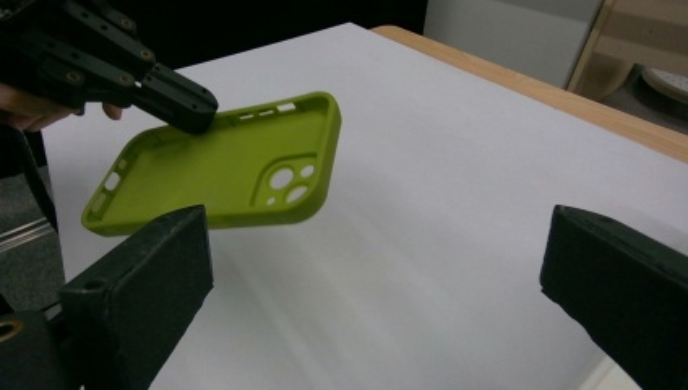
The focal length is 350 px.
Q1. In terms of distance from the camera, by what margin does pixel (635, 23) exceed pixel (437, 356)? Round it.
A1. 91 cm.

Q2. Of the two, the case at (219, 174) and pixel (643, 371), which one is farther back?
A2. The case at (219, 174).

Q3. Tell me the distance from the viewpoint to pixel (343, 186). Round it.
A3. 32 cm.

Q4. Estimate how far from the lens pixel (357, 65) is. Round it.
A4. 51 cm.

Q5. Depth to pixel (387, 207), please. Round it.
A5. 30 cm.

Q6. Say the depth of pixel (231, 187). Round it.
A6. 18 cm.

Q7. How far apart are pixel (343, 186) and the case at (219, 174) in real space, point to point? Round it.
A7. 15 cm.

